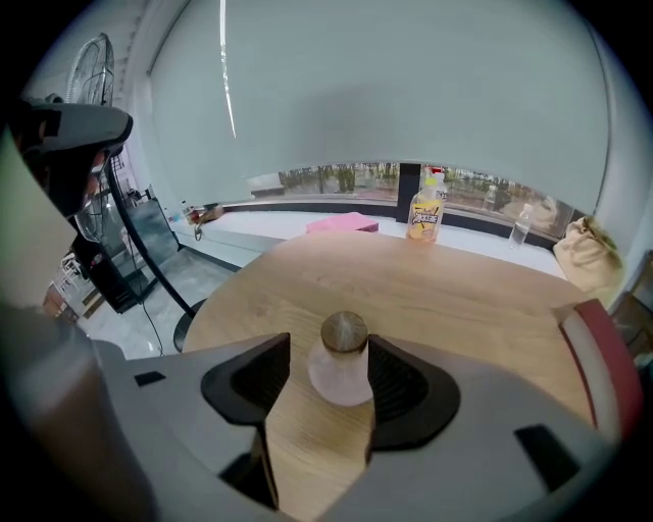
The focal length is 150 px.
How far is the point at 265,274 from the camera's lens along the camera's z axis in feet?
1.03

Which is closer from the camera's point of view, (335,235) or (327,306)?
(327,306)

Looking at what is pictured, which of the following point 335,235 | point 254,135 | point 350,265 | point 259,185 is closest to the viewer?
point 350,265

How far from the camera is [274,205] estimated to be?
0.90 m

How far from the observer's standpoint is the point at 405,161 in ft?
1.42

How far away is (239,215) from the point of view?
982 mm

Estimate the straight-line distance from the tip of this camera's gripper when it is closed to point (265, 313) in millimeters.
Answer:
166

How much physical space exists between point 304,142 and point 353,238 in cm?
45.9

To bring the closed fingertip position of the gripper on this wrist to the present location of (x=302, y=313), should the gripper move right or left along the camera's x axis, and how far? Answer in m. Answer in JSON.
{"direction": "left", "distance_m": 0.035}

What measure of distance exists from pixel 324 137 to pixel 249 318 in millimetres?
620

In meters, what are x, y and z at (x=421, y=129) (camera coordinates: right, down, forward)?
(0.289, -0.400, 0.353)

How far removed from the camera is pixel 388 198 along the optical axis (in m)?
0.69

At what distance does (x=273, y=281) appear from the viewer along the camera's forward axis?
0.29 metres

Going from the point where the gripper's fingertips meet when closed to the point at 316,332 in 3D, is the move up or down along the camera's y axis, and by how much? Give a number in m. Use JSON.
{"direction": "down", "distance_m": 0.052}

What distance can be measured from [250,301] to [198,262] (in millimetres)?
1665

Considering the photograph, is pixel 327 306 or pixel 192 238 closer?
pixel 327 306

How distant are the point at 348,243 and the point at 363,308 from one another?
0.19 meters

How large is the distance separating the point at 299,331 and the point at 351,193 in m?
0.78

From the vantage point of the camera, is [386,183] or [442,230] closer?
[442,230]

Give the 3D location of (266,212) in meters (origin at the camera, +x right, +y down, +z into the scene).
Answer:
(-0.398, -0.290, 0.924)

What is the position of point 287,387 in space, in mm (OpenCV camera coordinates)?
(-49, 154, 147)

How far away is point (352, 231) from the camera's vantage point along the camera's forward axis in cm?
43.5

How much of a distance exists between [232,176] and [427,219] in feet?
3.46

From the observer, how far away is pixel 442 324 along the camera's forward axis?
182mm

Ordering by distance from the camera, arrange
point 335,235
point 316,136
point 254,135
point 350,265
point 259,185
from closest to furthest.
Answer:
point 350,265, point 335,235, point 316,136, point 254,135, point 259,185

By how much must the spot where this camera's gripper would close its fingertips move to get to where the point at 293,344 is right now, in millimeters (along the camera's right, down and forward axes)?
(-42, 65, 86)

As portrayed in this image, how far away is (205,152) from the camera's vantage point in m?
0.77
